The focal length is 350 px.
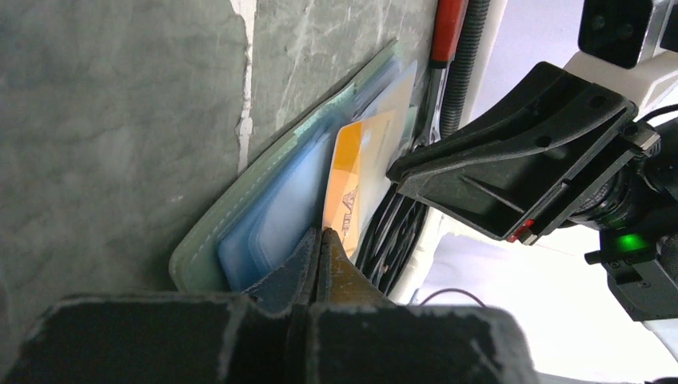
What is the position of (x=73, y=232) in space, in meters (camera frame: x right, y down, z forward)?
(-0.050, 0.007, 0.064)

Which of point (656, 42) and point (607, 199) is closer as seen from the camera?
point (656, 42)

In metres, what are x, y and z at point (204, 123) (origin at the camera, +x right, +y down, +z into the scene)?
(-0.033, -0.017, 0.084)

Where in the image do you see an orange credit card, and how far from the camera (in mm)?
(345, 180), 154 mm

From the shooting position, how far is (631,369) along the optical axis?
680 millimetres

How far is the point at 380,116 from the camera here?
0.167 meters

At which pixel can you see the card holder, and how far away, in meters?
[200, 248], 0.090 meters

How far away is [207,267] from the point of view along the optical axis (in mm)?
95

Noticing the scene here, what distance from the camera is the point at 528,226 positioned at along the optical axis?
21.8cm

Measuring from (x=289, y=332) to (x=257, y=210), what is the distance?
2.62 inches

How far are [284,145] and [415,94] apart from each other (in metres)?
0.170

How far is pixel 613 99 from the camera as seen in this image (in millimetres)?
175

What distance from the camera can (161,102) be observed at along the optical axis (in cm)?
7.2

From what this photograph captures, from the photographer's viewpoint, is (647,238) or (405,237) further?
(405,237)

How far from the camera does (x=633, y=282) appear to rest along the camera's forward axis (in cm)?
25.4

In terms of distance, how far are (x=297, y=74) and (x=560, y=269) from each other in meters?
0.763

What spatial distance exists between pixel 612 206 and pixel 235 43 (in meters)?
0.266

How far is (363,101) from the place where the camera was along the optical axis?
0.156m

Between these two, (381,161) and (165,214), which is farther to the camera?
(381,161)
